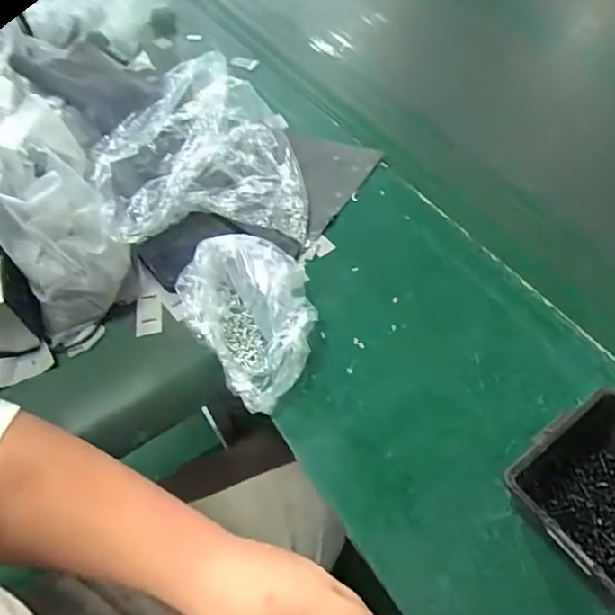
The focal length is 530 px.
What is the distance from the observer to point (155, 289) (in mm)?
545

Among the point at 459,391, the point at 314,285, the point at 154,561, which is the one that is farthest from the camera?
the point at 314,285

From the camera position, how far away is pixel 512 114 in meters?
1.361

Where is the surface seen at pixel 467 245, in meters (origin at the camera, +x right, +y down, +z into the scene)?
(0.169, -0.065, 0.563)

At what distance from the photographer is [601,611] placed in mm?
373

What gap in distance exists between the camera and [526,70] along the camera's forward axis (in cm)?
124.2

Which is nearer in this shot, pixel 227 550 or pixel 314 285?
pixel 227 550

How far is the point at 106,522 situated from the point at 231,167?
41.1 cm

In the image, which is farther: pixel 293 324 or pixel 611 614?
pixel 293 324

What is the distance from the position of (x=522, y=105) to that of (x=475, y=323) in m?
1.045

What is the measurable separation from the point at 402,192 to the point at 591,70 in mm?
860

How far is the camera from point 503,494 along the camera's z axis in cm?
42.6

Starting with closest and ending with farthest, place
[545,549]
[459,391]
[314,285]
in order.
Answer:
[545,549], [459,391], [314,285]

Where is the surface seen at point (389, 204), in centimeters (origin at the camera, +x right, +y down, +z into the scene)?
(9.4, -11.8, 60.7)

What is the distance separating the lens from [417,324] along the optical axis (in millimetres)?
525

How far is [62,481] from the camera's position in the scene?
37.7 cm

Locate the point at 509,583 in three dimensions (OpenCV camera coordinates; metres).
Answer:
(0.150, 0.205, 0.394)

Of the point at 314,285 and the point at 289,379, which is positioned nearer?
the point at 289,379

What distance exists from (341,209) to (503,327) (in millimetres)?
225

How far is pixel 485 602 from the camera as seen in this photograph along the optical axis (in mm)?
389

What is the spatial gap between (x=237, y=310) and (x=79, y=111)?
29.1 centimetres

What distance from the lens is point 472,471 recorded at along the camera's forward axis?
44.1 cm

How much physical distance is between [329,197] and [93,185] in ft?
0.868
